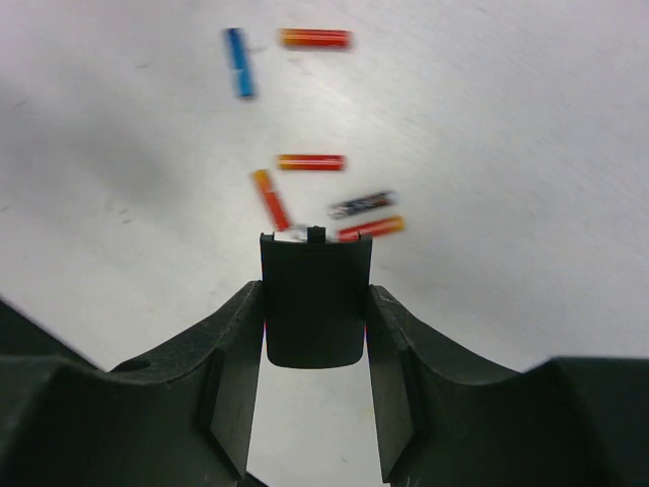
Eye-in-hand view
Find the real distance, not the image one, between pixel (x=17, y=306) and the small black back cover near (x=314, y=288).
29.9cm
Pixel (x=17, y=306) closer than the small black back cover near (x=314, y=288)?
nope
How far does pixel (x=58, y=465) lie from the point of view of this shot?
3.4cm
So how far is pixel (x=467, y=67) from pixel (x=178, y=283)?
24.2cm
